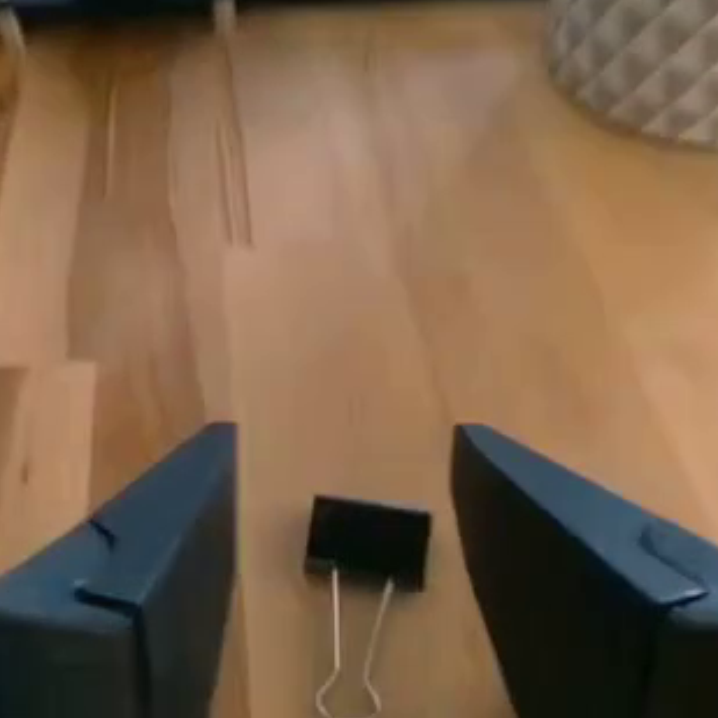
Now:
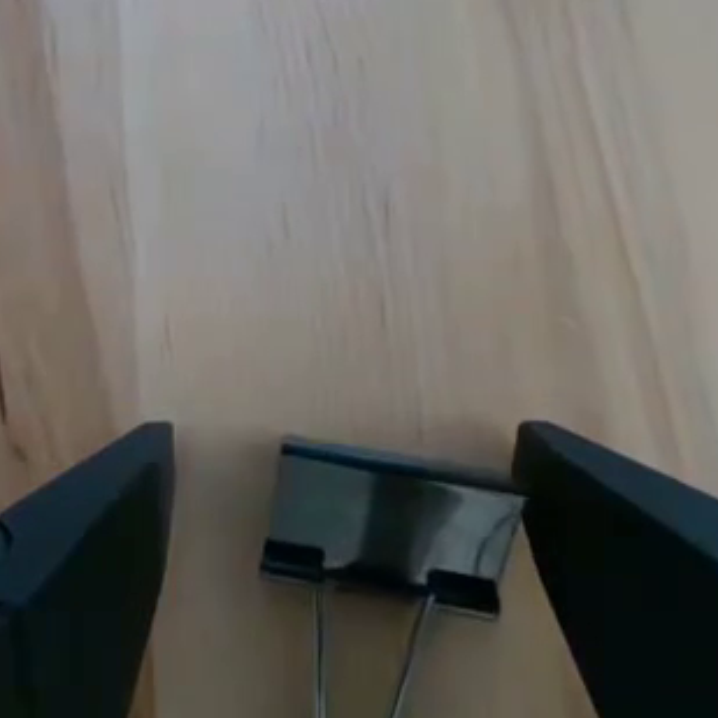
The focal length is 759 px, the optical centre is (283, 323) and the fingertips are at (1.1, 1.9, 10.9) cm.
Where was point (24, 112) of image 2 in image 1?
[179, 362]
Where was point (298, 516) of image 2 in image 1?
[326, 533]
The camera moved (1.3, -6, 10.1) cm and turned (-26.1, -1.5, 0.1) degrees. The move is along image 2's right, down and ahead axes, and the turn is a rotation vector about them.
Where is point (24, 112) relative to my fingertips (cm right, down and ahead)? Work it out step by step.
Same point in image 1: (179, 362)
Lens distortion: small
Corrected for the turn = (179, 362) rotated by (26.1, 1.5, -0.1) degrees = (191, -1)
Shift in x = 191 - 24 = 167 px
Pixels from centre = 191 - 283 = -92 px
Depth = (focal length · move right - pixels from centre · move ahead) / shift = (759 · 1.3 - (-92) · 10.1) / 167 = (986.7 - (-929.2)) / 167 = 1915.9 / 167 = 11.5 cm
Right of the camera = (x - centre x) · depth / focal length = (24 - 283) · 11.5 / 759 = -3.9 cm
Down from the camera = (y - centre y) · depth / focal length = (112 - 323) · 11.5 / 759 = -3.2 cm
Offset = (right, down, depth) - fingertips = (-3.9, -3.2, 11.5) - (1.1, 1.9, 10.9) = (-5.0, -5.1, 0.6) cm
Would closing now pinch that exact spot? no
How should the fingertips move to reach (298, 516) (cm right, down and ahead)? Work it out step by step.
Same point in image 1: (326, 533)
Lens distortion: small
Corrected for the turn = (326, 533) rotated by (26.1, 1.5, -0.1) degrees = (345, 180)
Shift in y = 180 - 516 = -336 px
Pixels from centre = 180 - 323 = -143 px
Depth = (focal length · move down - pixels from centre · move ahead) / shift = (759 · (-6) - (-143) · 10.1) / (-336) = (-4554 - (-1444.3)) / (-336) = -3109.7 / (-336) = 9.3 cm
Right of the camera = (x - centre x) · depth / focal length = (298 - 283) · 9.3 / 759 = 0.2 cm
Down from the camera = (y - centre y) · depth / focal length = (516 - 323) · 9.3 / 759 = 2.4 cm
Offset = (right, down, depth) - fingertips = (0.2, 2.4, 9.3) - (1.1, 1.9, 10.9) = (-0.9, 0.5, -1.6) cm
Would closing now pinch that exact spot? yes
